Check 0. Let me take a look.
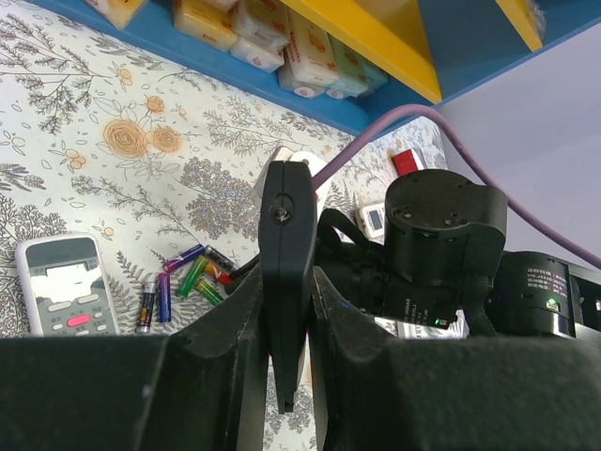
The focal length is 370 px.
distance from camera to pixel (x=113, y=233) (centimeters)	31.3
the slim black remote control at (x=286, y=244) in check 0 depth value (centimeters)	8.4
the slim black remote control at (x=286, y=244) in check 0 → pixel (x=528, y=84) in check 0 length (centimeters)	95.9
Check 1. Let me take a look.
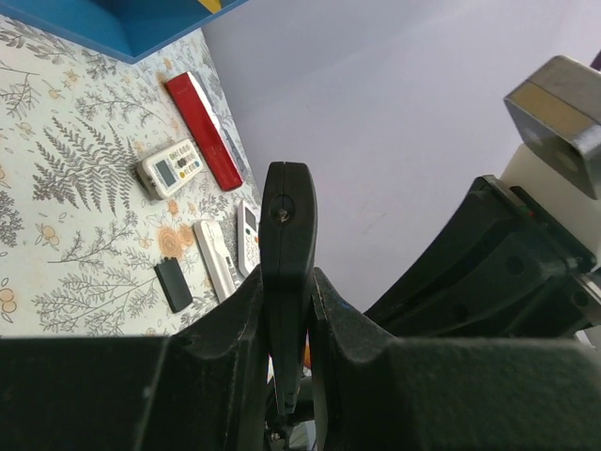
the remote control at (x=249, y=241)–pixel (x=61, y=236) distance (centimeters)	32.6
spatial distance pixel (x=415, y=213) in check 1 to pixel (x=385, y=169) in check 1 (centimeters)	11.1
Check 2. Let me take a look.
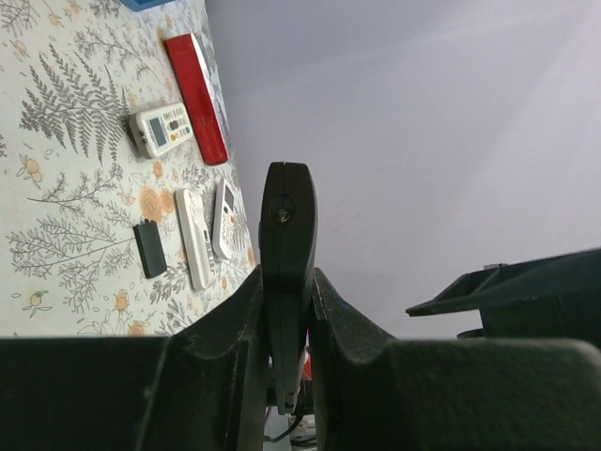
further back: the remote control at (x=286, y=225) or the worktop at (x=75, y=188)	worktop
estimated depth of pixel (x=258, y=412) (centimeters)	8.3
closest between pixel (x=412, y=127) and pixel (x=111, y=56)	pixel (x=111, y=56)
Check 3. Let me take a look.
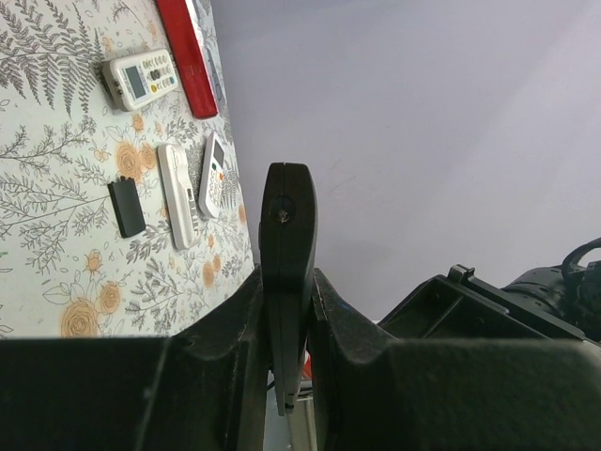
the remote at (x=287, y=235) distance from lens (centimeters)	8.4
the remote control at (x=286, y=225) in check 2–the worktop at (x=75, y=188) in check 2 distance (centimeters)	27.5
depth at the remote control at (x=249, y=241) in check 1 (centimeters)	60.0
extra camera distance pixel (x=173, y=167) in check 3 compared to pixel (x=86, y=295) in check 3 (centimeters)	14.1
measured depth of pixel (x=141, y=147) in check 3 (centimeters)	41.3
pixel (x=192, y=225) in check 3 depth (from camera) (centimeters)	46.9
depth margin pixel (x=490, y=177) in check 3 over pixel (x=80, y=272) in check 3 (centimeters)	42.2
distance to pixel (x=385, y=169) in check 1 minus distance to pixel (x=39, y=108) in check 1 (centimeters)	45.1
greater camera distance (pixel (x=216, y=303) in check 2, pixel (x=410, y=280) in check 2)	pixel (x=410, y=280) in check 2
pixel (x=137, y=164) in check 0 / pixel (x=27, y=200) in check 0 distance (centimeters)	9.6
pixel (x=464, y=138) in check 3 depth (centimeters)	71.9
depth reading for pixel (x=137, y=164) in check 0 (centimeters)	34.5
